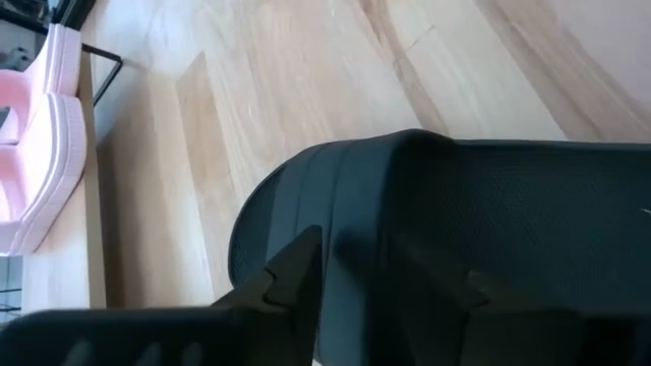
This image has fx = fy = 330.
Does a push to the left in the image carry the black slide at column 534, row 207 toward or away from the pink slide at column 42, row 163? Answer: toward
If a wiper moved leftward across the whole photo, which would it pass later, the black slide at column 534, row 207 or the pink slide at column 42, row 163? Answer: the pink slide
